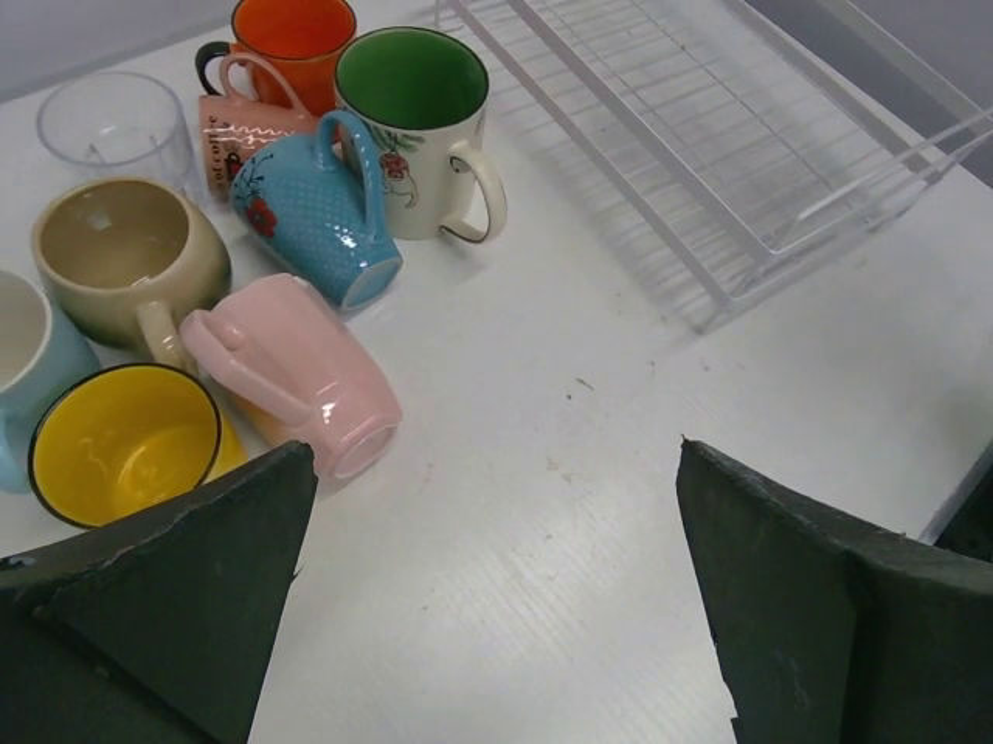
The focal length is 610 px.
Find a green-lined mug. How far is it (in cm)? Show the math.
Location: (415, 84)
Endpoints: (404, 29), (434, 236)
Size in pixels = sqrt((434 - 404)^2 + (236 - 29)^2) = 209 px
Real size: about 14.4 cm
Depth = focal length * real size / size in pixels = 610 * 14.4 / 209 = 42.0 cm
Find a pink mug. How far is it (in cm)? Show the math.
Location: (270, 341)
Endpoints: (230, 295), (370, 463)
Size in pixels = sqrt((370 - 230)^2 + (463 - 295)^2) = 219 px
Real size: about 12.6 cm
Depth = focal length * real size / size in pixels = 610 * 12.6 / 219 = 35.1 cm
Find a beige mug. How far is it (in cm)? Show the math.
Location: (129, 256)
Endpoints: (92, 337), (167, 187)
Size in pixels = sqrt((167 - 92)^2 + (337 - 187)^2) = 168 px
Real size: about 9.9 cm
Depth = focal length * real size / size in pixels = 610 * 9.9 / 168 = 35.9 cm
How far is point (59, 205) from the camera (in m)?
0.34
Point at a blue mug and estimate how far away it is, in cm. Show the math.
Location: (301, 200)
Endpoints: (274, 143), (398, 270)
Size in pixels = sqrt((398 - 274)^2 + (270 - 143)^2) = 177 px
Real size: about 11.2 cm
Depth = focal length * real size / size in pixels = 610 * 11.2 / 177 = 38.6 cm
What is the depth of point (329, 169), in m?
0.40
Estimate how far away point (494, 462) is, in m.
0.41
